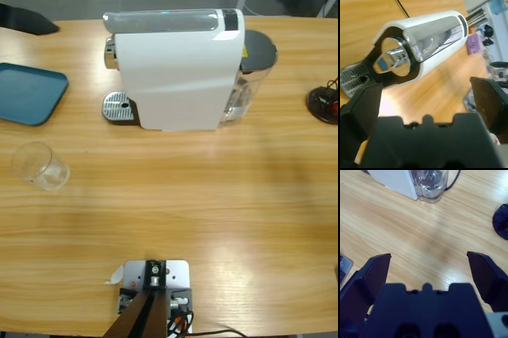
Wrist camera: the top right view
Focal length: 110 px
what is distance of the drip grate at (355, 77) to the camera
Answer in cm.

Roughly 27.8 centimetres

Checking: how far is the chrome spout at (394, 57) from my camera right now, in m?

Roughly 0.174 metres

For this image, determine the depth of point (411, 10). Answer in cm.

Roughly 48.1 centimetres

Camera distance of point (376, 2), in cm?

Roughly 37.9 centimetres

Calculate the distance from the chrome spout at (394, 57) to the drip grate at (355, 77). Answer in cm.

Roughly 16.1 centimetres

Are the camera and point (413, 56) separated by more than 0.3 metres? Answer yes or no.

No

